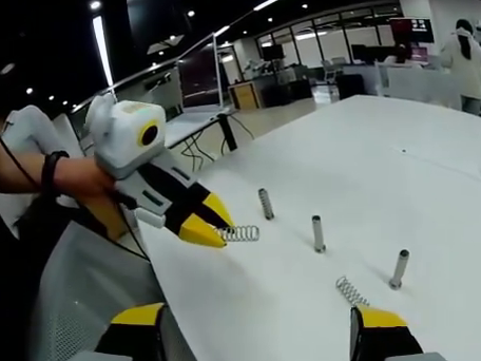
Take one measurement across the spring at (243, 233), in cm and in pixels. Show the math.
Physical size ≈ 4.2 cm
Edge pixels: (218, 233), (258, 233)
Apparent size = 258 - 218 = 40 px
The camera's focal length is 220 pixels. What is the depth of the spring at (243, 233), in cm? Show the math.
Depth = focal length · physical size / apparent size = 220 · 4.2 / 40 = 23.1 cm
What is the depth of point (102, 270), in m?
0.279
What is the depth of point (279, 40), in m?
4.899
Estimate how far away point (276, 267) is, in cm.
30.0
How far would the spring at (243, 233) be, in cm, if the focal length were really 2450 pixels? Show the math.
Depth = focal length · physical size / apparent size = 2450 · 4.2 / 40 = 257.2 cm
